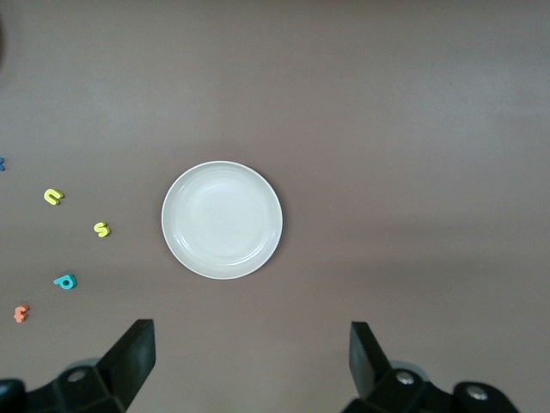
the beige plate @ 223,219 measured width - 20.1 centimetres
camera depth of the beige plate @ 223,219 - 56.4 centimetres
